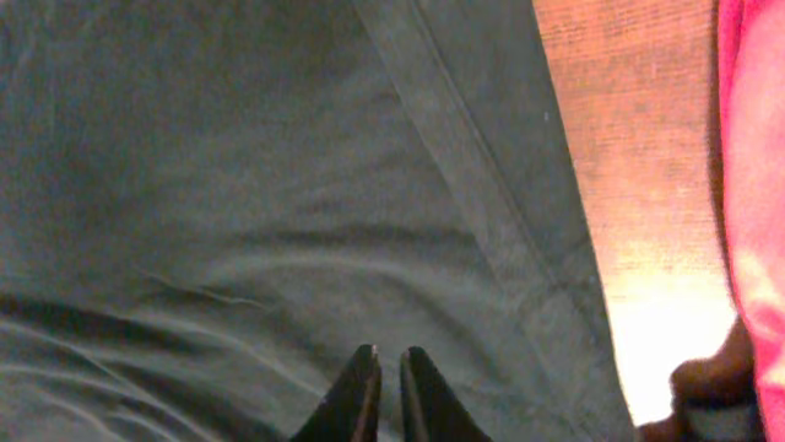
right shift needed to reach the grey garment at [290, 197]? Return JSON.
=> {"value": false}
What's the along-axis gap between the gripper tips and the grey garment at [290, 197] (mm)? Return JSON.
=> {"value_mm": 120}
